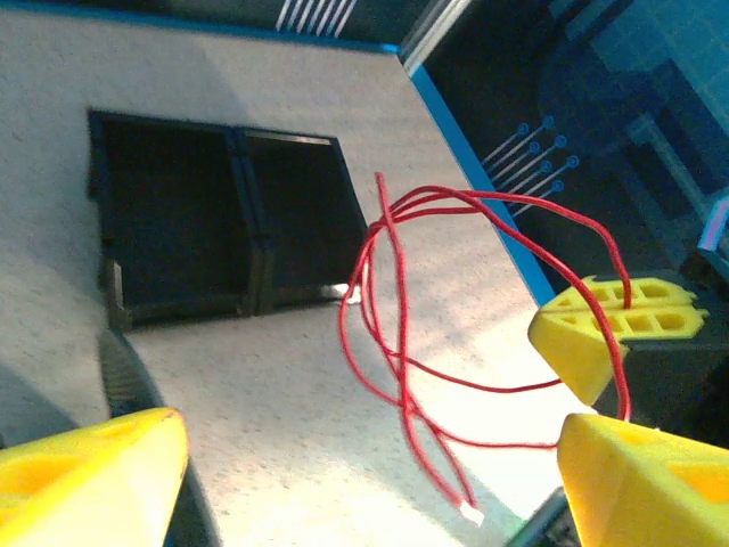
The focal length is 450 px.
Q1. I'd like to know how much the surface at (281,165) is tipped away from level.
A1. 90 degrees.

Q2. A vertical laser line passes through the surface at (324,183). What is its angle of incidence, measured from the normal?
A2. 87 degrees.

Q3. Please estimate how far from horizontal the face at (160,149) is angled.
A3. 90 degrees.

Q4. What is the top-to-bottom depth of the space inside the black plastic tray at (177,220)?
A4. 75 millimeters.

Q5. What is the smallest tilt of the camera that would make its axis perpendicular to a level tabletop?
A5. 41 degrees.

